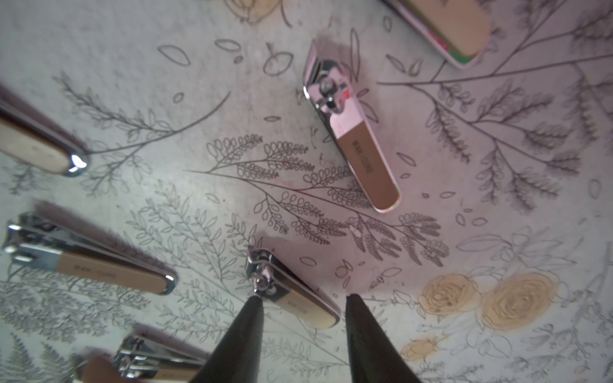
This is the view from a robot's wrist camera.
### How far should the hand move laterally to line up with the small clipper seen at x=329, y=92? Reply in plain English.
To line the gripper up with the small clipper seen at x=329, y=92, it needs to move 7 mm to the right.

